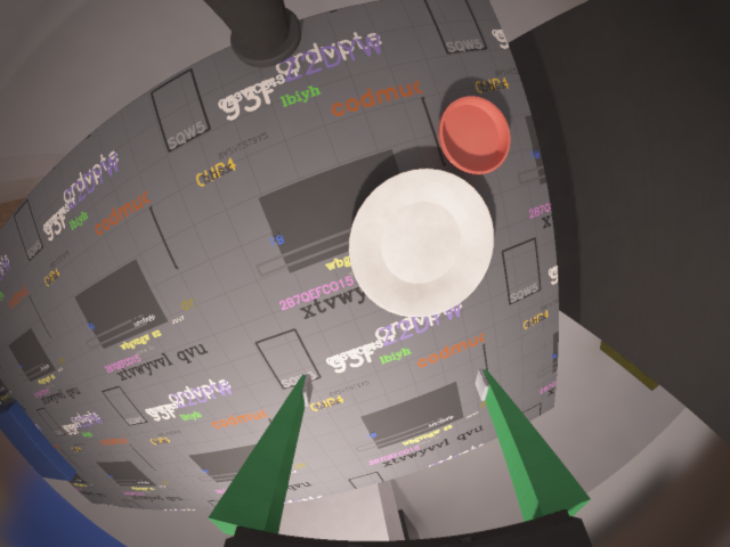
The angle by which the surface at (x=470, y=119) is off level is 0°.
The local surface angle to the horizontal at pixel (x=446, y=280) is 22°.
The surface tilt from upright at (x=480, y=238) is 63°.
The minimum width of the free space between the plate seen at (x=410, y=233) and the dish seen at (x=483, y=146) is 1.2cm.
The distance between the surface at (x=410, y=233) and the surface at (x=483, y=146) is 16.1cm.
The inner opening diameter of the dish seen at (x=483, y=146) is 9.9cm.
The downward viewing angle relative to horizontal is 70°.
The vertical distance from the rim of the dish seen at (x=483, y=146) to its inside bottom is 1.7cm.
